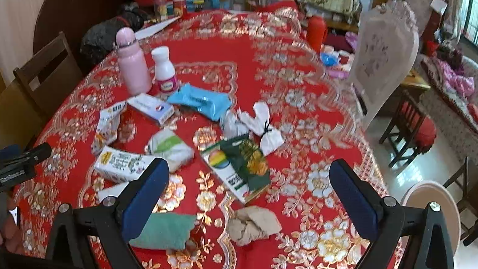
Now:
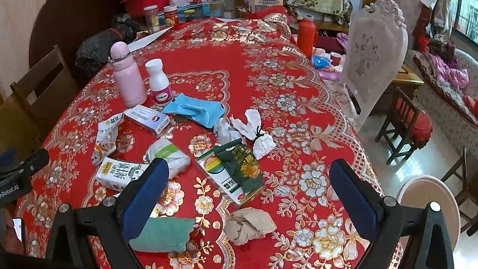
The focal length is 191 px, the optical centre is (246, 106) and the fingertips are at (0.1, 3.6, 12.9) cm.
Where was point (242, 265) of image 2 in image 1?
[243, 266]
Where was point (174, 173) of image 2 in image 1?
[177, 165]
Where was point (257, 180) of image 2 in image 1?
[263, 177]
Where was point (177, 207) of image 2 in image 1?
[177, 202]
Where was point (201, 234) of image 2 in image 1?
[202, 232]
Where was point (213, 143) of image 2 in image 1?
[219, 136]
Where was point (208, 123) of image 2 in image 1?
[214, 115]
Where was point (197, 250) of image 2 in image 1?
[196, 248]
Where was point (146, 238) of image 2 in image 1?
[143, 234]
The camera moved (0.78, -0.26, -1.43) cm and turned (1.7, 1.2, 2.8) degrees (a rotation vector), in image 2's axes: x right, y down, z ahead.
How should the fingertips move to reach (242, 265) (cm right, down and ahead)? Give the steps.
Match in image 1: (243, 266)
Lens distortion: large, but it has little effect on this depth
Without the rotation = (243, 266) rotated by (-1.7, -1.2, -2.8) degrees = (247, 276)
Shift in y = 276 − 265 = 11 px
Pixels from centre = 276 − 106 = 170 px
Depth = (focal length × move down − pixels from centre × move ahead) ÷ shift = (191 × (-0.26) − 170 × (-1.43)) ÷ 11 = (-49.66 − (-243.1)) ÷ 11 = 193.44 ÷ 11 = 17.6 cm
Right of the camera ≈ -0.4 cm
Down from the camera ≈ 19.8 cm
Offset = (right, down, depth) − fingertips = (-0.4, 19.8, 17.6) − (0.1, 3.6, 12.9) = (-0.5, 16.2, 4.7) cm
Would the fingertips close on that exact spot? no
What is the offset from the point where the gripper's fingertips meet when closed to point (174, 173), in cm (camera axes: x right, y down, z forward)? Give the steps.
Match in image 1: (177, 165)
Lens distortion: too large to triangulate
Estimated depth ≈ 29.0 cm
Right of the camera ≈ -12.0 cm
Down from the camera ≈ 11.1 cm
Offset = (right, down, depth) − fingertips = (-12.0, 11.1, 29.0) − (0.1, 3.6, 12.9) = (-12.1, 7.5, 16.1) cm
Would the fingertips close on that exact spot? no
